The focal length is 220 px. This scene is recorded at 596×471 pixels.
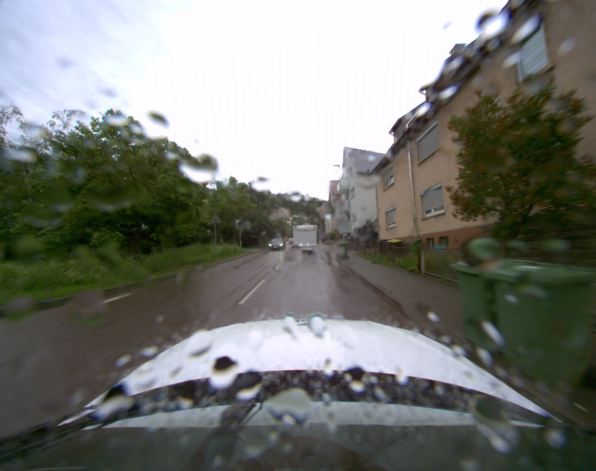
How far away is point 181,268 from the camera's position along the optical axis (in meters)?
10.1

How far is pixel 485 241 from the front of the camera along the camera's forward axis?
24.3ft

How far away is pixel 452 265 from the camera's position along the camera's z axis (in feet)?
9.97

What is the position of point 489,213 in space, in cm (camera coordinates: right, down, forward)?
(436, -48, 518)

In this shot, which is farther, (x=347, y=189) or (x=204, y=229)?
(x=204, y=229)

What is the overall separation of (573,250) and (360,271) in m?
5.57

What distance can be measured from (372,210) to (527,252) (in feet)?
60.7

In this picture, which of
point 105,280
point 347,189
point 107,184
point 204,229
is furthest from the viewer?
point 204,229

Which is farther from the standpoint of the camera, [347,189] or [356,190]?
[347,189]

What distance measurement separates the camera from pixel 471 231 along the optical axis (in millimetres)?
8124

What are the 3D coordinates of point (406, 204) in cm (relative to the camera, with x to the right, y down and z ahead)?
(614, -172, 1310)

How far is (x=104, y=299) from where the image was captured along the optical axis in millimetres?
5984

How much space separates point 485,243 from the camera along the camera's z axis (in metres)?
7.47

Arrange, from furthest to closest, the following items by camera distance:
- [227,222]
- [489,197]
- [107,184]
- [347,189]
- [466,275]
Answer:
[347,189]
[227,222]
[107,184]
[489,197]
[466,275]

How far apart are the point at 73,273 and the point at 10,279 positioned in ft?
3.97

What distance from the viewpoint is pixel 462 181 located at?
4.93 meters

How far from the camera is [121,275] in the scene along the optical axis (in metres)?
7.74

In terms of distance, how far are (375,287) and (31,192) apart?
92.9 ft

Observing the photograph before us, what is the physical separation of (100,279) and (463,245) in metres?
12.8

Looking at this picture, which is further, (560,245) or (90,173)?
(90,173)

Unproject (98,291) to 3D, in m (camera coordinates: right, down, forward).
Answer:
(-5.64, 1.58, 6.18)

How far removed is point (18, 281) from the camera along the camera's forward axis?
247 inches

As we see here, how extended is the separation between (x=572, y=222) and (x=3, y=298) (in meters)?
13.4
